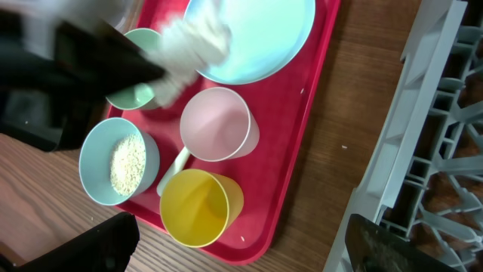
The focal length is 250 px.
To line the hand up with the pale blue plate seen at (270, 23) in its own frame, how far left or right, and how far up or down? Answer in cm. 4.1 centimetres right and 7.1 centimetres up
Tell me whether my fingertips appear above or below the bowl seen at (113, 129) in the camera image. below
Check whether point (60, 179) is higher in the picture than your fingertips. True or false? true
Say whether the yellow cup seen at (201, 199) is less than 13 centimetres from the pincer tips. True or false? false
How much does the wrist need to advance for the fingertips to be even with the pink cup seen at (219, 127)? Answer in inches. 6.5 inches
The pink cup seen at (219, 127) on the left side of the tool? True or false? true
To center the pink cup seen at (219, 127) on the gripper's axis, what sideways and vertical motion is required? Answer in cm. 2.2 centimetres left and 2.8 centimetres down
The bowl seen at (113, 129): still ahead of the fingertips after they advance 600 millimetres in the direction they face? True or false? false
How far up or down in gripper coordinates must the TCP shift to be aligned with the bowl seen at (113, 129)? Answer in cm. 6.9 centimetres down
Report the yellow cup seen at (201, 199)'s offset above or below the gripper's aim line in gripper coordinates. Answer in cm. 13.3 centimetres down
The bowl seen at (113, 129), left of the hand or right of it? left
